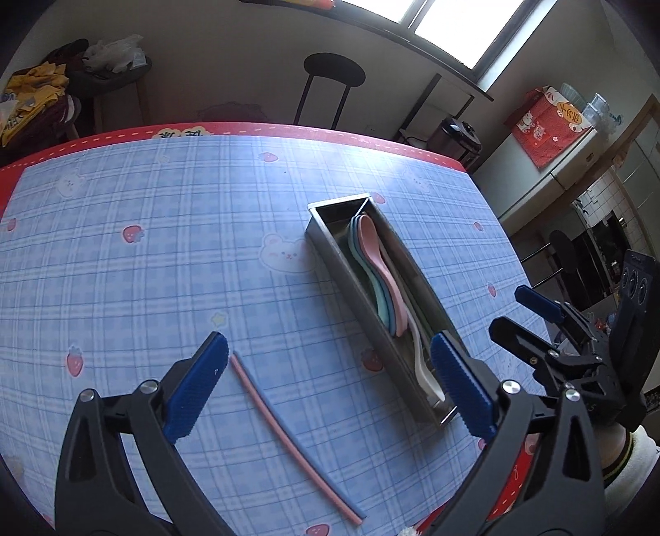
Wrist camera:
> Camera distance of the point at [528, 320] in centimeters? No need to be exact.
Around 41 centimeters
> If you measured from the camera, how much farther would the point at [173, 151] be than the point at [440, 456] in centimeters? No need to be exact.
Around 7 centimeters
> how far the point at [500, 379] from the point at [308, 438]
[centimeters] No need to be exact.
Around 32 centimeters
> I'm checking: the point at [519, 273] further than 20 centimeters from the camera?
Yes
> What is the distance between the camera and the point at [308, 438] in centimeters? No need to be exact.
Around 20 centimeters
